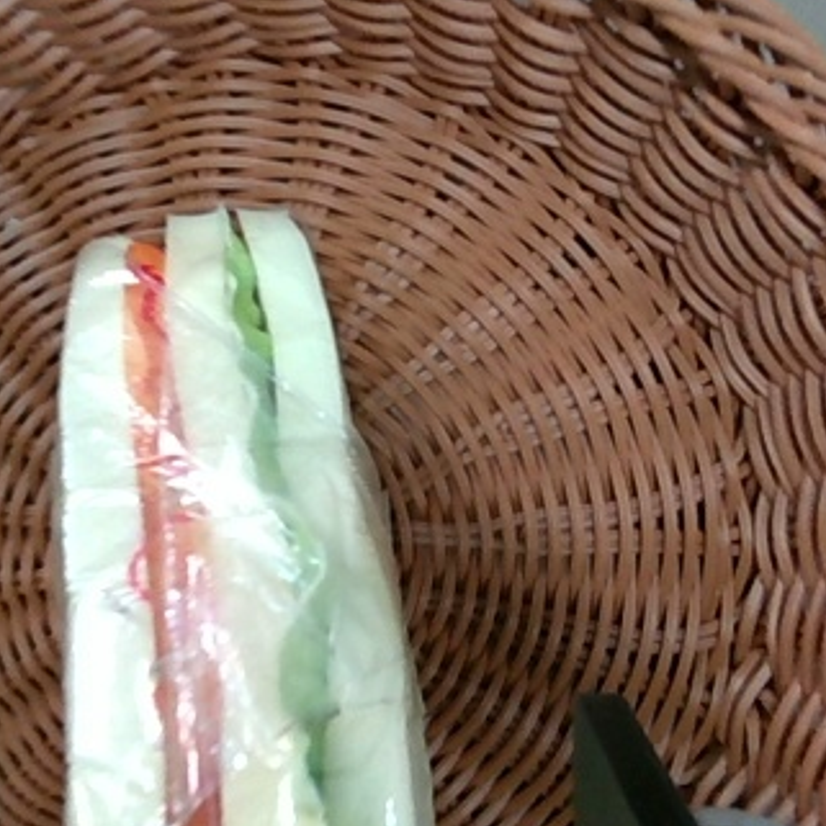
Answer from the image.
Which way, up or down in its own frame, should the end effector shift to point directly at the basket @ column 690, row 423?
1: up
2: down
1

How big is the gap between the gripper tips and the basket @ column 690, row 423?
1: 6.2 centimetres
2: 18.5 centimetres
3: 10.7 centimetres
3

